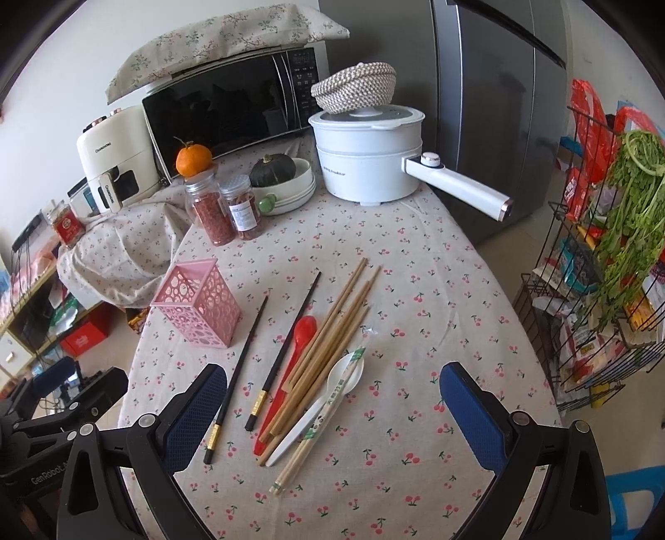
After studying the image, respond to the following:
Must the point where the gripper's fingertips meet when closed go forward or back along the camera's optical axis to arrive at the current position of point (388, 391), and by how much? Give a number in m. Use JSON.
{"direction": "forward", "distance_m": 0.131}

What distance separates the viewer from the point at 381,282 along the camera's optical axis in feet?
1.201

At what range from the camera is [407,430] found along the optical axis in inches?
8.91

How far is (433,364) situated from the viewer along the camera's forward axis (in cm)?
27.1

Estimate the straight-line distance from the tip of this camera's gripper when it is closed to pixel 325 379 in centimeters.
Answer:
16.4

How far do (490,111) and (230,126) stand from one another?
0.645 metres

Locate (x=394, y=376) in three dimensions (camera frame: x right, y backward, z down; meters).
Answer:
(0.067, -0.271, 0.094)

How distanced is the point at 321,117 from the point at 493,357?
0.517 m

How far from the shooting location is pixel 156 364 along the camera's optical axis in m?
0.311

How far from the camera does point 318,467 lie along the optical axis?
212 mm

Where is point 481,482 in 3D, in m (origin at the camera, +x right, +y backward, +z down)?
(0.144, -0.167, 0.187)

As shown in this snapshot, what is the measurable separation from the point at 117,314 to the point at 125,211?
1.939ft

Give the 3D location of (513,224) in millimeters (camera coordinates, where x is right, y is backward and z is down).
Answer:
(759, -870, -286)

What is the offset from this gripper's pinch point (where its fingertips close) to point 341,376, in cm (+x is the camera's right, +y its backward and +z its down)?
(0.6, -14.1, 5.6)

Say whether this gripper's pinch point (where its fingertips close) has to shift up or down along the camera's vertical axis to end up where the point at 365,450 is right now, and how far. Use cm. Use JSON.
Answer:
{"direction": "down", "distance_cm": 12.1}

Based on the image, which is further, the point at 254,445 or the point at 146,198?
the point at 146,198

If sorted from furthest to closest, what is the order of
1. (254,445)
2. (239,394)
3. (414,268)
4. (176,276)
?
(414,268) → (176,276) → (239,394) → (254,445)

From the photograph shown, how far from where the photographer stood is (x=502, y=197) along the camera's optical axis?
0.304 meters

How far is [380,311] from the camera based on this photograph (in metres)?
0.334

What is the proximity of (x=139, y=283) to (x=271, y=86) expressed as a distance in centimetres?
66.7

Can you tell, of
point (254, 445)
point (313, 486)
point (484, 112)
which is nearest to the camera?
point (313, 486)

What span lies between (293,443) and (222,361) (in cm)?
14.7

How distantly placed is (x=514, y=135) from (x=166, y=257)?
3.616 ft

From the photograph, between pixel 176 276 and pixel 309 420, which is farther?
pixel 176 276

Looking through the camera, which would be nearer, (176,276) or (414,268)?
(176,276)

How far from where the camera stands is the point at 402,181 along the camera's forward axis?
0.453 meters

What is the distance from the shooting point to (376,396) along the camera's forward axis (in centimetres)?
25.9
